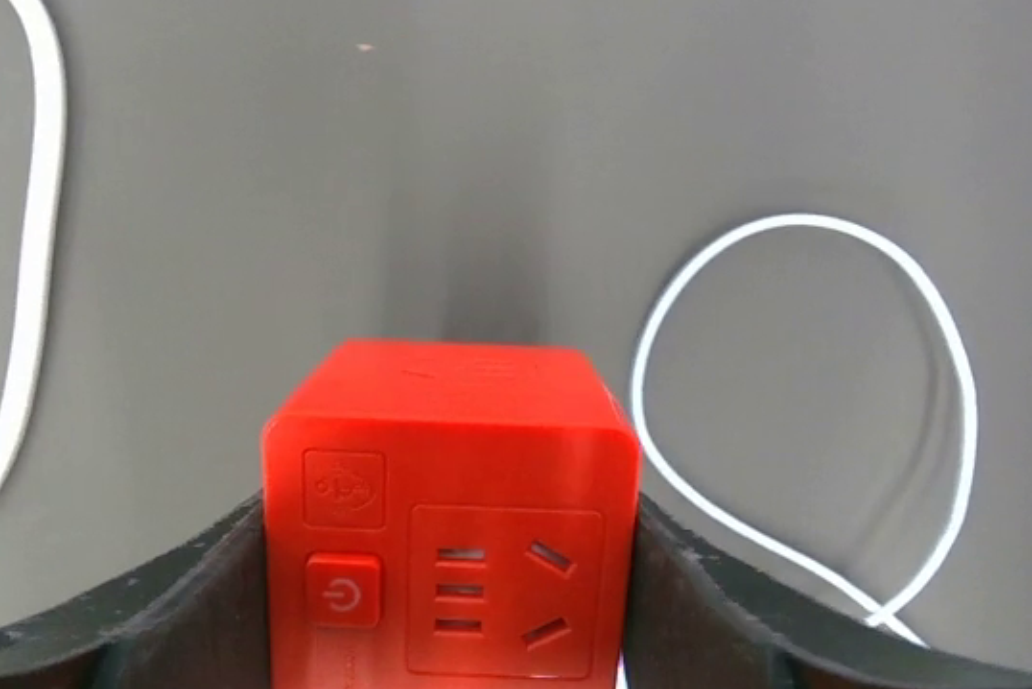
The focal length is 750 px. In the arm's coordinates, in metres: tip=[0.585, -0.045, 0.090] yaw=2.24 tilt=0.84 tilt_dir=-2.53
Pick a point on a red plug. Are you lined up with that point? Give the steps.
Red plug: pixel (451, 482)
Where the gripper would land if it went straight down: (451, 499)
Gap right in the picture ≈ -0.002 m
Gap up in the picture ≈ 0.008 m
Picture right, in the arm's axes = (cos(yaw), sin(yaw)) = (cos(2.24), sin(2.24)) = (-0.620, 0.784)
Picture up, in the arm's axes = (-sin(yaw), cos(yaw)) = (-0.784, -0.620)
Move = gap right × picture right + gap up × picture up = -0.002 × (-0.620, 0.784) + 0.008 × (-0.784, -0.620) = (-0.005, -0.007) m
Goal = tip + move = (0.585, -0.045) + (-0.005, -0.007) = (0.580, -0.052) m
Length of the move = √((-0.005)² + (-0.007)²) = 0.009 m
Lined up (within 0.02 m)? 0.009 < 0.02, so yes
